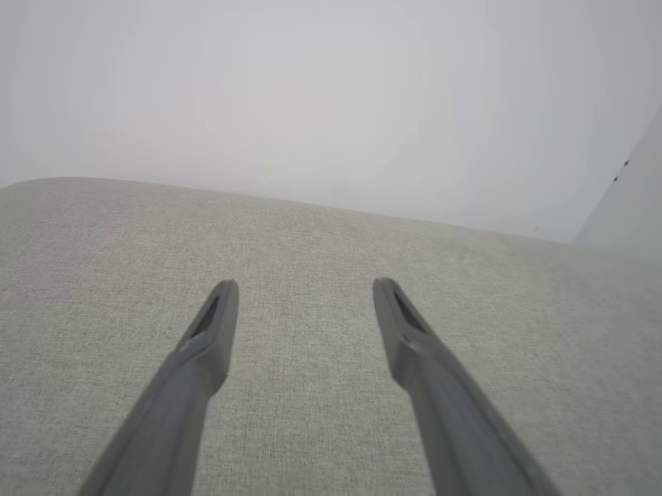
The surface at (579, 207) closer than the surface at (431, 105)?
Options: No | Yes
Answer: No
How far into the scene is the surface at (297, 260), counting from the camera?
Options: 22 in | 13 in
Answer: 13 in
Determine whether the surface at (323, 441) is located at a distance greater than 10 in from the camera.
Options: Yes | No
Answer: No
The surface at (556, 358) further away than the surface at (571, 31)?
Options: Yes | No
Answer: No
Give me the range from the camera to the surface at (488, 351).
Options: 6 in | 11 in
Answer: 11 in
